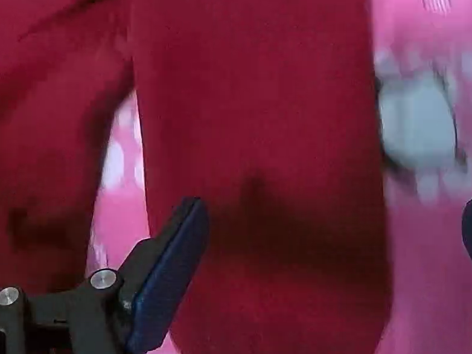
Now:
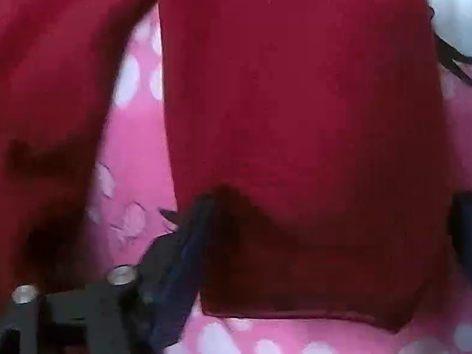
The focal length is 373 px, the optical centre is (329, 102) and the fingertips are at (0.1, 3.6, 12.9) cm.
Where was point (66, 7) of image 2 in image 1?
[48, 71]
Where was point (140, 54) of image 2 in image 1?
[123, 140]
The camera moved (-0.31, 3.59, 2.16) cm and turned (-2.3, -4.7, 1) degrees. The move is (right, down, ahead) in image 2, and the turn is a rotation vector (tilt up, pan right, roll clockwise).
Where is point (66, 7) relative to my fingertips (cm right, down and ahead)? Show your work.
In image 1: (48, 71)
Lens distortion: too large to triangulate
Depth: about 16.4 cm
Right of the camera: about -14.6 cm
Down from the camera: about -5.3 cm
Offset = (right, down, depth) - fingertips = (-14.6, -5.3, 16.4) - (0.1, 3.6, 12.9) = (-14.7, -8.9, 3.5) cm
Between the fingers? no
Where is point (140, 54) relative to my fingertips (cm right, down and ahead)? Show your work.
In image 1: (123, 140)
Lens distortion: too large to triangulate
Depth: about 15.4 cm
Right of the camera: about -8.6 cm
Down from the camera: about -2.2 cm
Offset = (right, down, depth) - fingertips = (-8.6, -2.2, 15.4) - (0.1, 3.6, 12.9) = (-8.7, -5.8, 2.5) cm
Between the fingers? no
